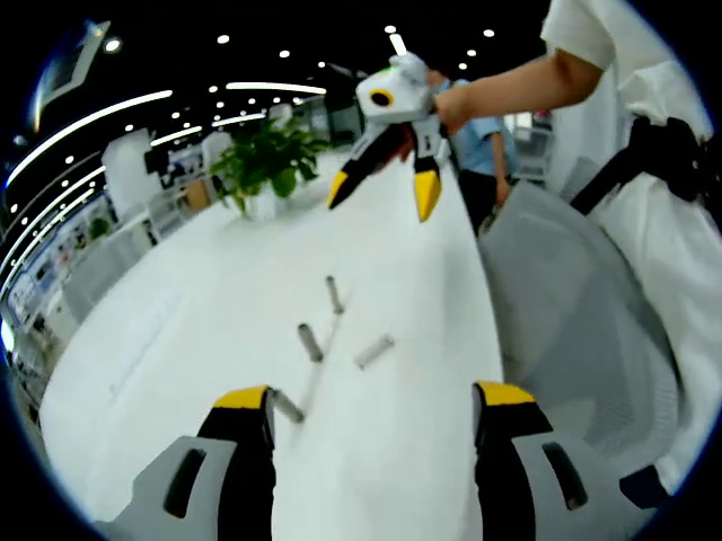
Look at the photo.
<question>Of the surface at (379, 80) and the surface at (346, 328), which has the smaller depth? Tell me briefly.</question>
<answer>Closer: the surface at (379, 80)</answer>
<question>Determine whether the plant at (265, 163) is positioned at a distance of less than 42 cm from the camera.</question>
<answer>No</answer>
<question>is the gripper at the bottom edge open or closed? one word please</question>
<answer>open</answer>
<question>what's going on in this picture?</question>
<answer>a gripper with yellow-tipped fingers is over a white table with a few small metal cylinders on it, while someone holds another gripper further back.</answer>
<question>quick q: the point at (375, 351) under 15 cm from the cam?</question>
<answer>No</answer>
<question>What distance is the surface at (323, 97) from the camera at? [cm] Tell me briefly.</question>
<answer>About 406.8 cm.</answer>
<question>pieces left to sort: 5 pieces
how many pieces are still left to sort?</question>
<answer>there are 5 pieces left to sort.</answer>
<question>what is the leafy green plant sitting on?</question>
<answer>the white table</answer>
